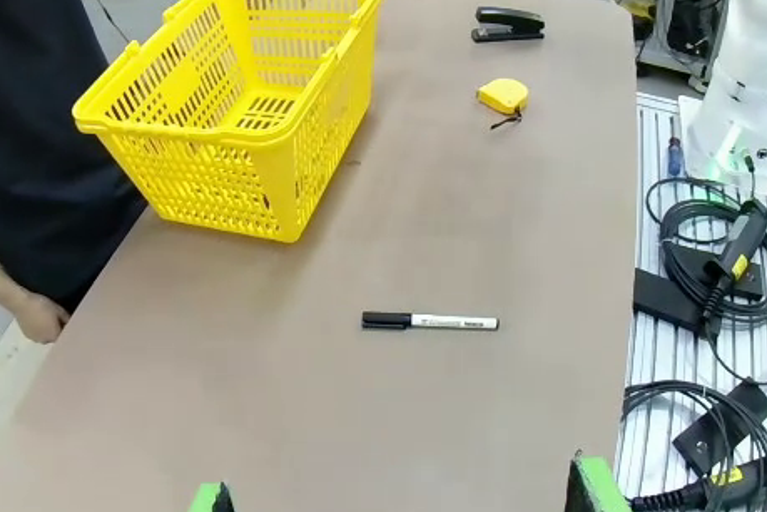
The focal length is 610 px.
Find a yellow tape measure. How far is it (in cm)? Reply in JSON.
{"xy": [503, 94], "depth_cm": 78.4}
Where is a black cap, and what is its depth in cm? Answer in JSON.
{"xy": [388, 320], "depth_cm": 60.1}
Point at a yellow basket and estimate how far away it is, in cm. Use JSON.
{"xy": [246, 94], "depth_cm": 84.9}
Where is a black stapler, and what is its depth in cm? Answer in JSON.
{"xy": [510, 25], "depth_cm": 90.7}
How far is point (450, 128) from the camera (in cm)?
78.0
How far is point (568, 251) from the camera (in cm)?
64.2
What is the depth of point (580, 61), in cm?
86.2
